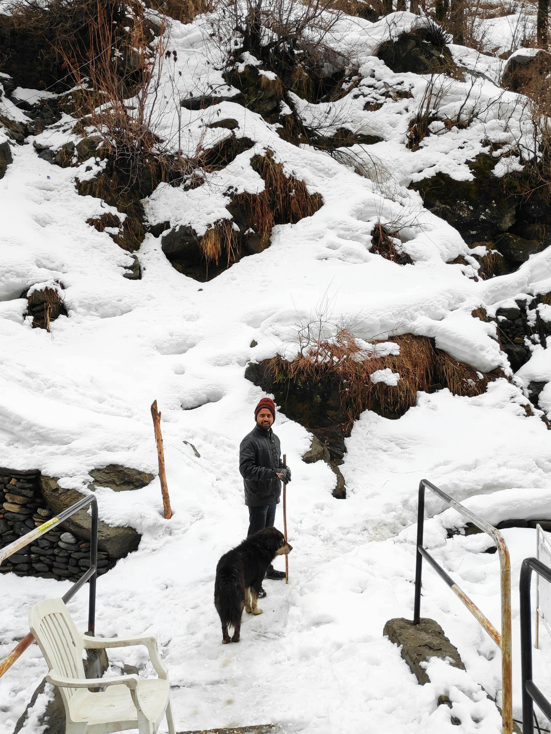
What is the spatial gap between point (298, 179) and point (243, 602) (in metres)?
8.50

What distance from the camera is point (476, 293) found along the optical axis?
923 cm

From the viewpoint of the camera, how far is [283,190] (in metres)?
10.5

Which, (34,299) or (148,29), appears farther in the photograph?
(148,29)

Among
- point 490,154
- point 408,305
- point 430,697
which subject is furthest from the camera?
point 490,154

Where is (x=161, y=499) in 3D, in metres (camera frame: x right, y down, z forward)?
(-1.17, 1.36, 5.72)

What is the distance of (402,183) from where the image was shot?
11492 mm

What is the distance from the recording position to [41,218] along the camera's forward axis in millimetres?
9722

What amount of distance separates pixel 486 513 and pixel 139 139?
8.96m

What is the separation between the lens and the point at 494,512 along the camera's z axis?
5.56 metres

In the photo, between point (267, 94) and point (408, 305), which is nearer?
point (408, 305)

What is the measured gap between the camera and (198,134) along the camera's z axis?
1118 centimetres

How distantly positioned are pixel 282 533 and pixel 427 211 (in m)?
8.09

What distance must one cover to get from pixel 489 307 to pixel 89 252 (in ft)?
22.2

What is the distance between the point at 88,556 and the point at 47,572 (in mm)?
481

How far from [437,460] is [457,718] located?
463 cm

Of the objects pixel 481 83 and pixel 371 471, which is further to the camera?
pixel 481 83

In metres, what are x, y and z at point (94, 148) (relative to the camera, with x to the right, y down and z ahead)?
(-3.51, -4.24, 10.95)

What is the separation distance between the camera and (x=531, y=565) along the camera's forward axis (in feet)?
6.97

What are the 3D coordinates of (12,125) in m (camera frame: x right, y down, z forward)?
(-5.24, -4.81, 11.23)

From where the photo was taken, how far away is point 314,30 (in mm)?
13043

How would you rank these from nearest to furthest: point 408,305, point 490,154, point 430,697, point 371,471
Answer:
point 430,697 → point 371,471 → point 408,305 → point 490,154

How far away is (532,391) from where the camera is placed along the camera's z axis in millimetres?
8362
